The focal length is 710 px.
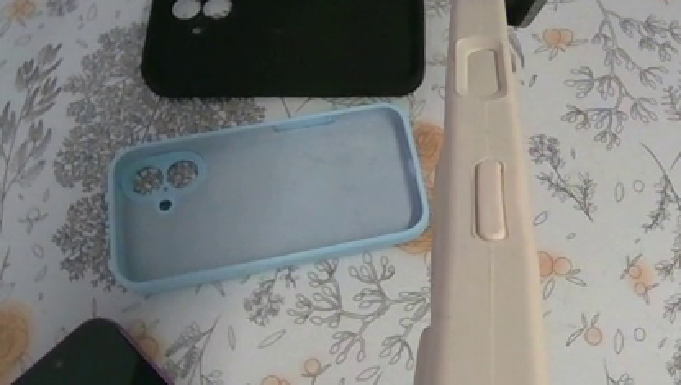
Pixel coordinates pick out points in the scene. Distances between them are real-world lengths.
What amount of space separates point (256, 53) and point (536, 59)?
0.157m

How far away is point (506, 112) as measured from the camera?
0.348ft

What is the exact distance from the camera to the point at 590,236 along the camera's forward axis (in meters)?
0.347

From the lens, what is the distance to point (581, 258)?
1.124 feet

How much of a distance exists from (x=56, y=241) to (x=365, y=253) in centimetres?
15.0

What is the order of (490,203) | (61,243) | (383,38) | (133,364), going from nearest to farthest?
1. (490,203)
2. (133,364)
3. (61,243)
4. (383,38)

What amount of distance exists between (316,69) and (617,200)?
177 mm

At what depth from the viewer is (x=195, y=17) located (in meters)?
0.417

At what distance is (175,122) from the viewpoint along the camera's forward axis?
39.5cm

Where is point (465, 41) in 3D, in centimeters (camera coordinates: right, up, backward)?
(2.3, 2.8, -13.0)

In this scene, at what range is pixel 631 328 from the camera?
32.6cm

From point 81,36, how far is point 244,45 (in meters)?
0.092

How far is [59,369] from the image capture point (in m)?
0.336

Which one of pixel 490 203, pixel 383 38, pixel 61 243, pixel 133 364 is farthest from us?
pixel 383 38

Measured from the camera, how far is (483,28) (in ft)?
0.437

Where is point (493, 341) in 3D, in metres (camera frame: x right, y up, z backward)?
(0.015, -0.015, -0.069)

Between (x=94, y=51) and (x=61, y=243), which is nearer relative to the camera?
(x=61, y=243)

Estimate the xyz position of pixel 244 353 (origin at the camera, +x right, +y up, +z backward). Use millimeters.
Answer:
(-43, -74, -342)

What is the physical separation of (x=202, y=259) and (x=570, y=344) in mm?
183

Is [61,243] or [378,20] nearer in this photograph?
[61,243]

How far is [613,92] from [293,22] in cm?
18.5

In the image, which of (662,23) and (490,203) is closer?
(490,203)

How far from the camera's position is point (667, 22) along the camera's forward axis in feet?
1.293
